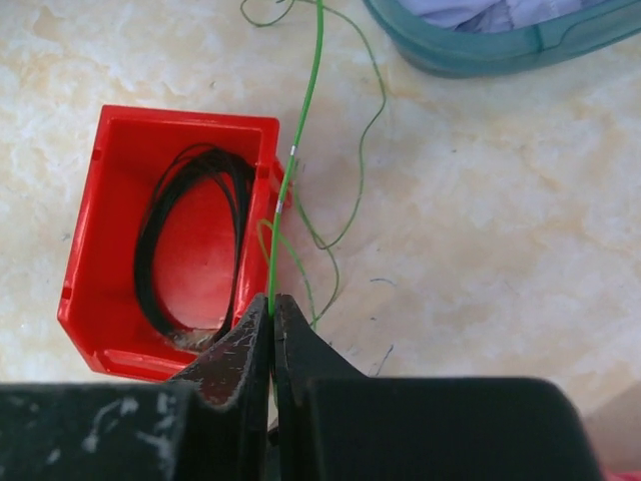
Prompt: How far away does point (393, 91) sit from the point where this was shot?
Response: approx. 13.2 in

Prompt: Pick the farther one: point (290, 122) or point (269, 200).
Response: point (290, 122)

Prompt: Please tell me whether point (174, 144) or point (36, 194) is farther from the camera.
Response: point (36, 194)

